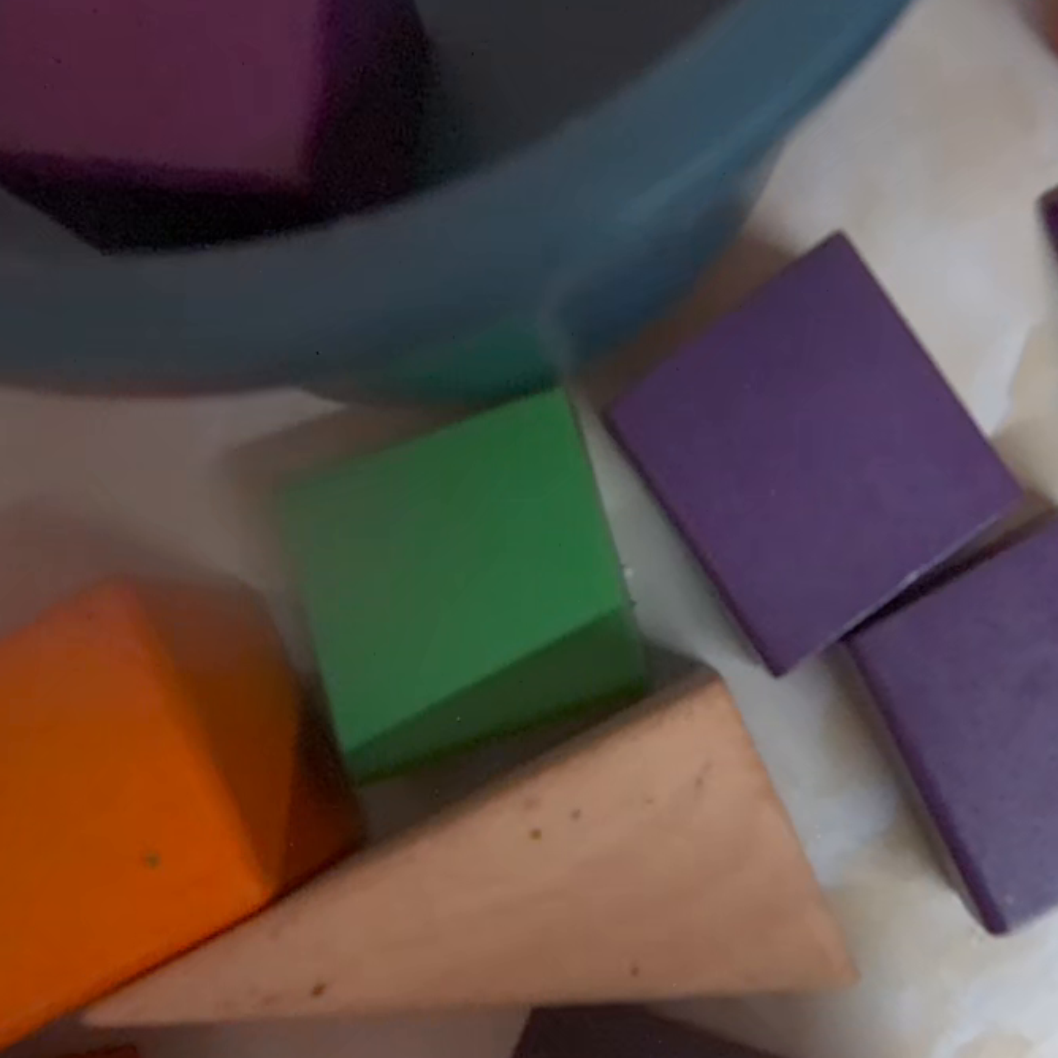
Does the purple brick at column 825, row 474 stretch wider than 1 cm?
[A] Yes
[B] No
[A] Yes
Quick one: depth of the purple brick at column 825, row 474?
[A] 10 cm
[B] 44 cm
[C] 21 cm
[A] 10 cm
